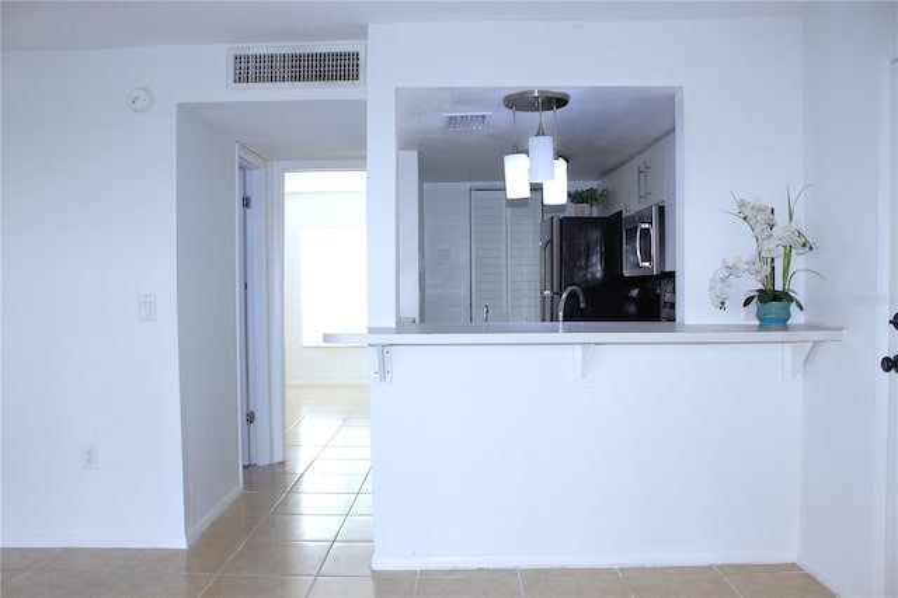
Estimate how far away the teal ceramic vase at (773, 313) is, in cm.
247.1
